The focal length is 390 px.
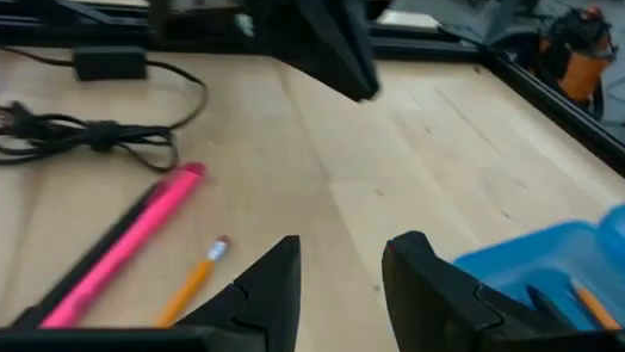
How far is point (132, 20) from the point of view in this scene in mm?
381

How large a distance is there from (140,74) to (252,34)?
0.16 metres

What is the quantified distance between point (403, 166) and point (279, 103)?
0.418 feet

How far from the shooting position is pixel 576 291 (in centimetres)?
24.3

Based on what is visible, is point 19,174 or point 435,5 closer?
point 19,174

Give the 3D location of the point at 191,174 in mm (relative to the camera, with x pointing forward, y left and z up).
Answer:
(255, 80, 1)

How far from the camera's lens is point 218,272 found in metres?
0.21

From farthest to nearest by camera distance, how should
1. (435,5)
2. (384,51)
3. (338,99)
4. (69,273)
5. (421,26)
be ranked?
(435,5) > (421,26) > (384,51) > (338,99) > (69,273)

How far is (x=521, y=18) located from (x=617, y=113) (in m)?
1.20

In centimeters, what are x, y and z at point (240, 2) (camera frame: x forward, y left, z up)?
(22.3, 4.2, 9.9)

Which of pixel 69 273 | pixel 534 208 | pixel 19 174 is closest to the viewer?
pixel 69 273

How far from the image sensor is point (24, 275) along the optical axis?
0.19 meters

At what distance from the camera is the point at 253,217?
0.25 meters

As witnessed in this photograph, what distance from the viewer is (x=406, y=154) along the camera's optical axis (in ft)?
1.10

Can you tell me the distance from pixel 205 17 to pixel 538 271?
0.847 ft

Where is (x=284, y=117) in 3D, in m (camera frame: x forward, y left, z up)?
(0.344, 0.025, 0.052)

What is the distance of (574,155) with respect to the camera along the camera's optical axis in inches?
15.23

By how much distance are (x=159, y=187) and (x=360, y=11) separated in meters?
0.16

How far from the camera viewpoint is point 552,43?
7.069 feet

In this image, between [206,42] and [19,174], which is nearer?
[19,174]

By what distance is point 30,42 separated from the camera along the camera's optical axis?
1.145ft

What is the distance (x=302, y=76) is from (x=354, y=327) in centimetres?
27.7
